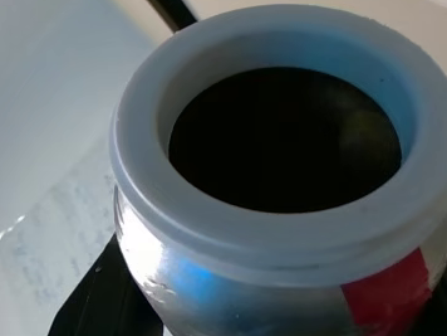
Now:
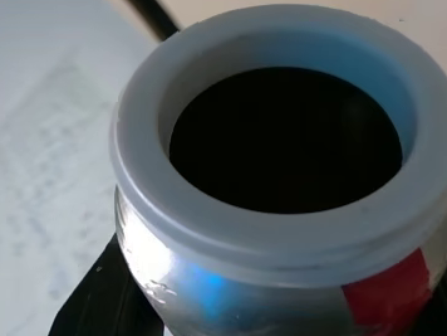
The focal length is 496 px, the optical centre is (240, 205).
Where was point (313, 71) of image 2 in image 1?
on the gripper
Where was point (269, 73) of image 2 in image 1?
on the gripper
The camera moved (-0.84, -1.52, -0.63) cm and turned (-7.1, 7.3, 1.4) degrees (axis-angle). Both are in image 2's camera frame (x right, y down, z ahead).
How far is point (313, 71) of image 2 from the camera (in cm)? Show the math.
Match in image 1: it moves with the camera, so can't triangulate
Depth by eye ≈ 8.7 cm
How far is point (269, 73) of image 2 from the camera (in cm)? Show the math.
Match in image 1: it moves with the camera, so can't triangulate
Depth by eye ≈ 8.8 cm
